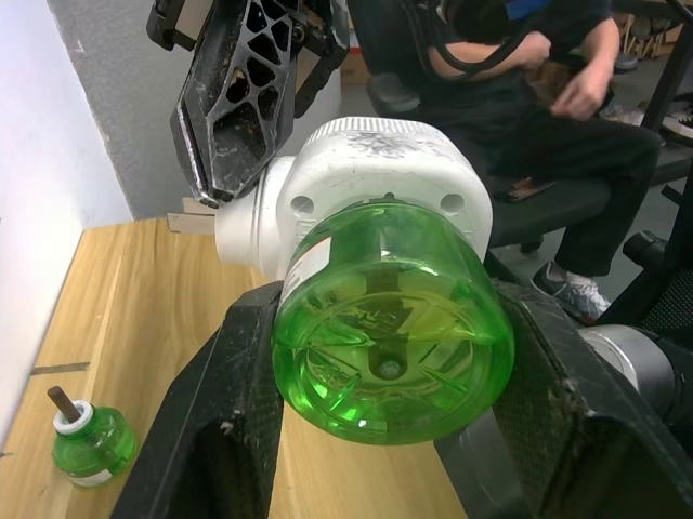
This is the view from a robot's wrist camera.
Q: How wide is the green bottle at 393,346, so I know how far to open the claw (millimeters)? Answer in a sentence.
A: The green bottle at 393,346 is approximately 40 millimetres in width.
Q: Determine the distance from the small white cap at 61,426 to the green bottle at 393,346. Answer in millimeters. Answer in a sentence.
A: The vector from the small white cap at 61,426 to the green bottle at 393,346 has a length of 272 millimetres.
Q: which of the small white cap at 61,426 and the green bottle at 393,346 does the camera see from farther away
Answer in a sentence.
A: Between the small white cap at 61,426 and the green bottle at 393,346, the object deeper in the scene is the small white cap.
